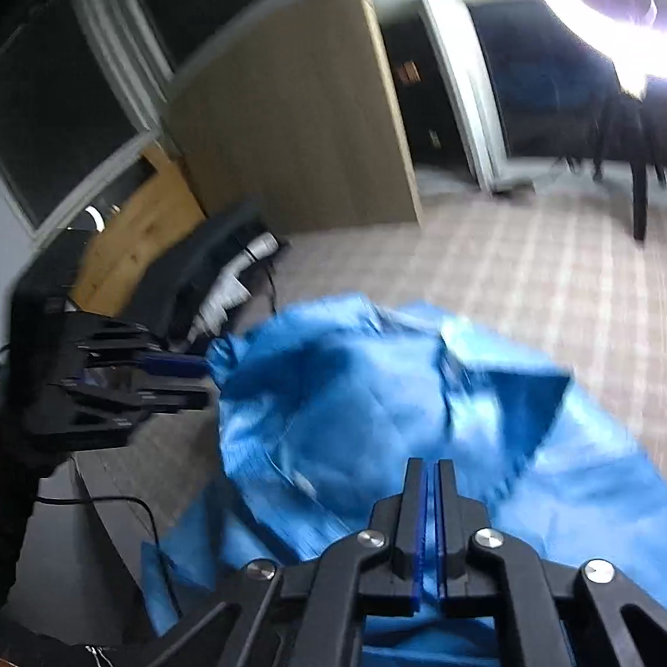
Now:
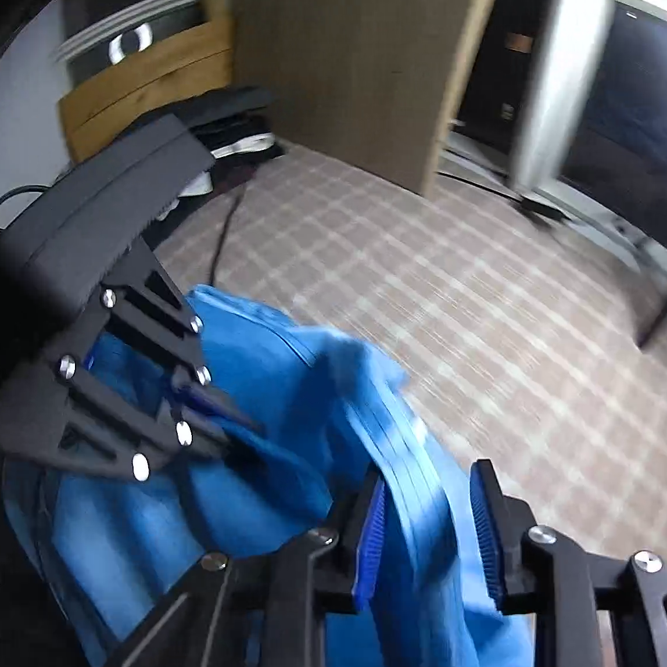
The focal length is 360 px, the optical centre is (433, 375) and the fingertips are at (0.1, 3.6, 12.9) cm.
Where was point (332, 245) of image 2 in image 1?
[372, 288]
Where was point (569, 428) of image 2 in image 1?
[618, 323]
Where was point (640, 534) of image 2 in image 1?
out of view
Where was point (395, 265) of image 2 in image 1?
[429, 279]
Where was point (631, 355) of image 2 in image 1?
[636, 253]
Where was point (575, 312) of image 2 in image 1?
[578, 249]
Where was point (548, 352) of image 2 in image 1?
[574, 283]
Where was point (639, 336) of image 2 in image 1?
[635, 239]
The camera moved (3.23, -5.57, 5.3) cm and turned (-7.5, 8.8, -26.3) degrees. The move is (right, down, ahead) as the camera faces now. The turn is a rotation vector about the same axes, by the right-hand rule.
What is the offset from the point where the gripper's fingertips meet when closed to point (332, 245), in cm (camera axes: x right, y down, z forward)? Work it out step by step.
Match in image 1: (372, 288)
Lens distortion: too large to triangulate
Depth ≈ 31.4 cm
Right of the camera ≈ -9.5 cm
Down from the camera ≈ -12.3 cm
Offset = (right, down, depth) - fingertips = (-9.5, -12.3, 31.4) - (0.1, 3.6, 12.9) = (-9.6, -15.9, 18.5) cm
If I closed now, would that point be between the fingertips? no
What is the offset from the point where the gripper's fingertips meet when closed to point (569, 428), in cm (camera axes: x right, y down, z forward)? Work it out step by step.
Match in image 1: (618, 323)
Lens distortion: large, but it has little effect on this depth
Without the rotation = (618, 323) rotated by (7.5, -8.8, 26.3) degrees = (570, 352)
Shift in y = 352 - 428 = -76 px
Pixels from centre = 352 - 375 = -23 px
Depth = (focal length × move down - pixels from centre × move ahead) / shift = (360 × (-5.57) - (-23) × 5.3) / (-76) = (-2005.2 - (-121.9)) / (-76) = -1883.3 / (-76) = 24.8 cm
Right of the camera ≈ 10.0 cm
Down from the camera ≈ 3.9 cm
Offset = (right, down, depth) - fingertips = (10.0, 3.9, 24.8) - (0.1, 3.6, 12.9) = (9.9, 0.3, 11.9) cm
If I closed now, would that point be between the fingertips? no
